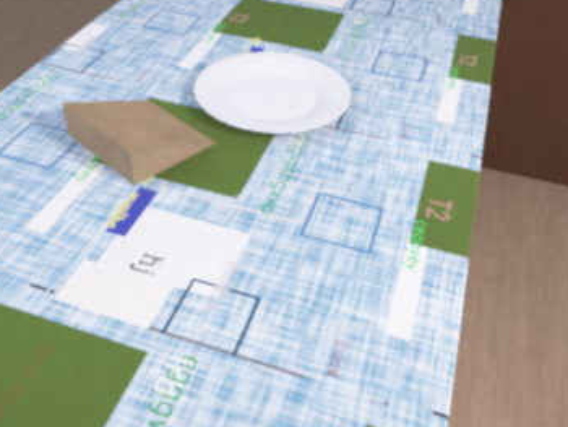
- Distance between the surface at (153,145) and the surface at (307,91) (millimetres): 247 millimeters
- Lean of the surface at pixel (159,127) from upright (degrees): 70°
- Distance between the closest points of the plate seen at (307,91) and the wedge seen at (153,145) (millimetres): 25 millimeters
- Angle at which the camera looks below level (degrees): 41°
